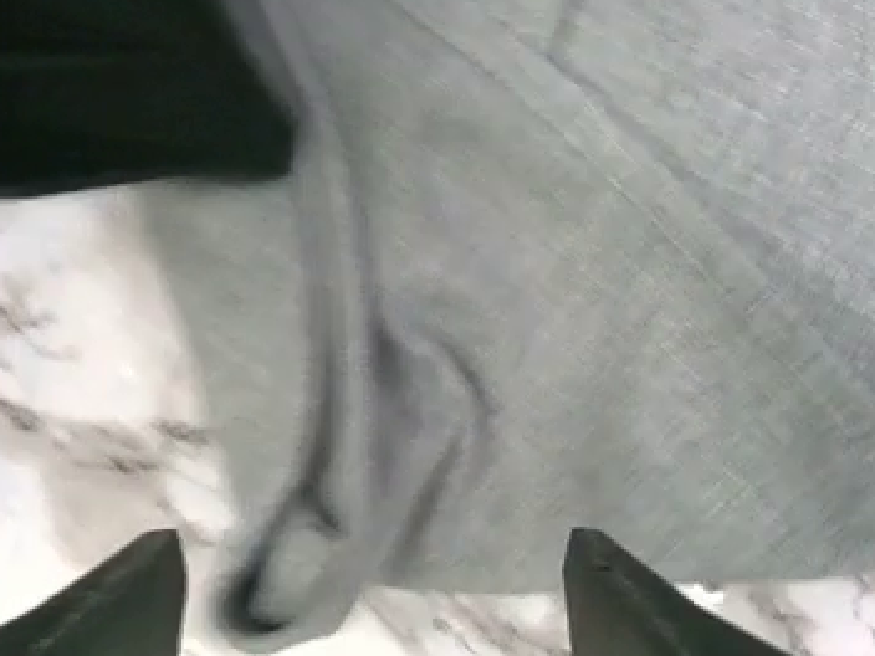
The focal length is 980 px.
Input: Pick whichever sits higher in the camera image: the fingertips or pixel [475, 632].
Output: The fingertips are higher in the camera image.
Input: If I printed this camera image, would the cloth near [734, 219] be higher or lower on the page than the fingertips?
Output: The cloth near [734, 219] is higher in the camera image.
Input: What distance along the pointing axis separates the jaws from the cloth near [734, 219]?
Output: About 0.093 meters, forward only.
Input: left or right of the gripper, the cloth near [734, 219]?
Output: My answer: right.
